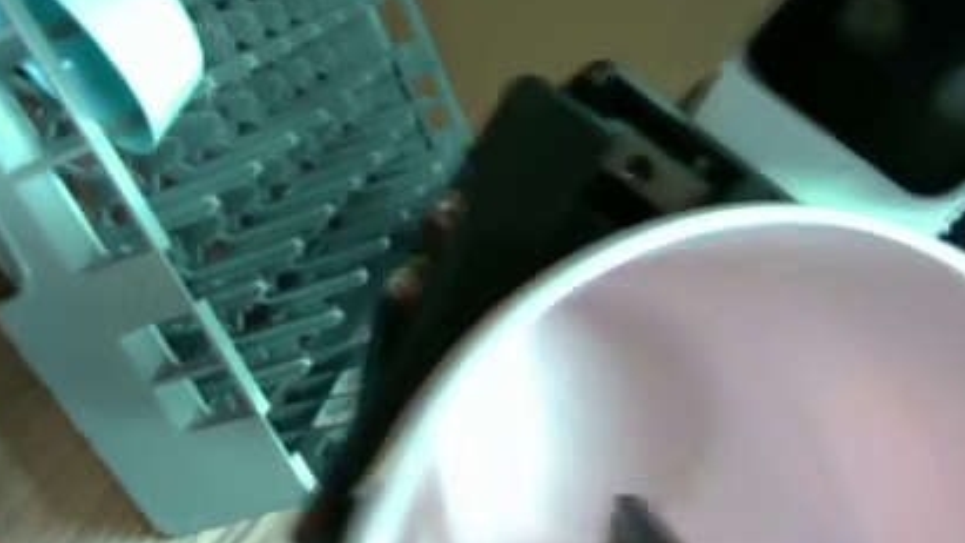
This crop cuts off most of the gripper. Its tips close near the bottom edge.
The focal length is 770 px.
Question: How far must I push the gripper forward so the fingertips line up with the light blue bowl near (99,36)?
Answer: approximately 23.9 centimeters

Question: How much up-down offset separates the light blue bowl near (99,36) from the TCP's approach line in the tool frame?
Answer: up 2.0 centimeters

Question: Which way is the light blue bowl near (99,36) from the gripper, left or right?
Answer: left

